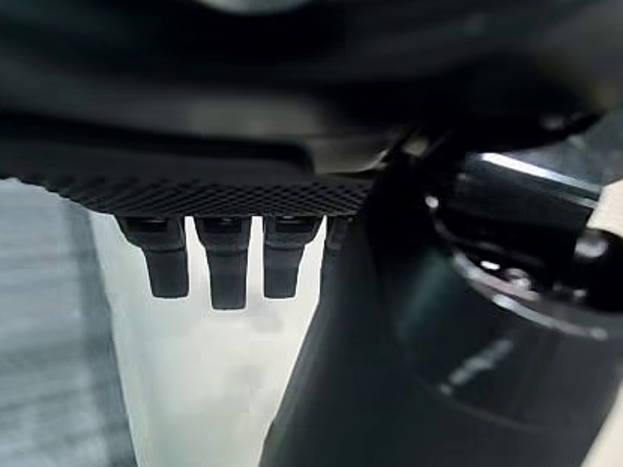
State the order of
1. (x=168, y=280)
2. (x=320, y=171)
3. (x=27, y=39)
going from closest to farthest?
(x=27, y=39) < (x=320, y=171) < (x=168, y=280)

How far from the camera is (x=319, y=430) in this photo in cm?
8.4

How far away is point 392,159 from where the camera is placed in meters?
0.07

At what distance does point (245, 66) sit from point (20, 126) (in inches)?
1.31

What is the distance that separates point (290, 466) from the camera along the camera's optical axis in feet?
0.31

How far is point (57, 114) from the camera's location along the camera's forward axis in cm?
6.0

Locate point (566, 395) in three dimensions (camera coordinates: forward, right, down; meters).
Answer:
(0.064, 0.035, 0.022)

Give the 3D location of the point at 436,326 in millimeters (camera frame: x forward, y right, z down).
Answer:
(66, 18, 13)

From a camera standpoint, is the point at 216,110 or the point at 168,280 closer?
the point at 216,110

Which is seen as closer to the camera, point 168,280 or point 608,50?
point 608,50

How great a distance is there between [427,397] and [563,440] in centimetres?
2.0

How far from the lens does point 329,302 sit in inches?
3.26

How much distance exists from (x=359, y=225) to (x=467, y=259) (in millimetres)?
17

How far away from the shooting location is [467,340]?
0.06 metres

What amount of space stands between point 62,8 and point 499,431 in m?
0.08

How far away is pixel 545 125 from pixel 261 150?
3.8cm

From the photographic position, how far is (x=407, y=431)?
7.1 cm

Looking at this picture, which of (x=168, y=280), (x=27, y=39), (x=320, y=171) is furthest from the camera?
(x=168, y=280)

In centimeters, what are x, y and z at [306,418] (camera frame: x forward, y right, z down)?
(8.8, -0.1, 3.6)

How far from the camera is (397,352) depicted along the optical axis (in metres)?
0.07

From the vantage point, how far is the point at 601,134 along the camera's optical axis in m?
0.07
